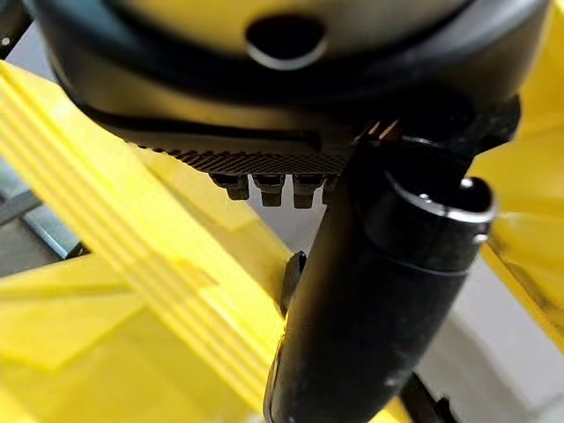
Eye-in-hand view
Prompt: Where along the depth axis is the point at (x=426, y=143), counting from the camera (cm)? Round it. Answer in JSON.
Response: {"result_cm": 6}

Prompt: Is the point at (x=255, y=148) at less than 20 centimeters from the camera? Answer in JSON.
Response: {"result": true}

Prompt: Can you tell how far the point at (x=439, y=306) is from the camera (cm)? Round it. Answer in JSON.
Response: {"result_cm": 6}

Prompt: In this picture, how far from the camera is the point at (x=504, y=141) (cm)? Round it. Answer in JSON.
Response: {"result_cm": 7}

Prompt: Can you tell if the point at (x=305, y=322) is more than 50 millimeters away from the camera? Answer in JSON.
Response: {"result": true}

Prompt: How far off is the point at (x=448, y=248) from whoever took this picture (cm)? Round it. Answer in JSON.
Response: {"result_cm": 6}

